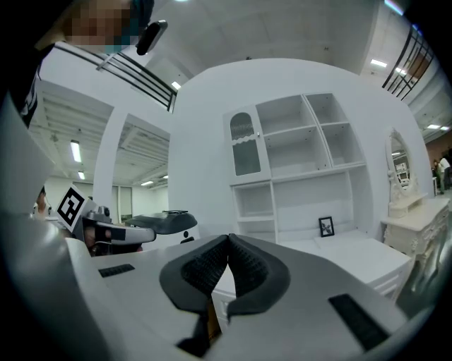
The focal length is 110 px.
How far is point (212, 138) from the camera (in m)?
1.275
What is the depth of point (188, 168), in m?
1.392
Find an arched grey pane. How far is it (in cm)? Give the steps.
Position in the image: (241, 126)
Opposite edges: (230, 128), (251, 123)
Span in pixels = √((251 - 230)² + (128 - 123)²) = 22 px
Actual span ≈ 17.9 cm
Depth = focal length × actual span / span in pixels = 110 × 17.9 / 22 = 89.5 cm
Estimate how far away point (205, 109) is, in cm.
141.8
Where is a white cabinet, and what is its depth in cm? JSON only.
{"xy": [297, 163], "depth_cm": 84.8}
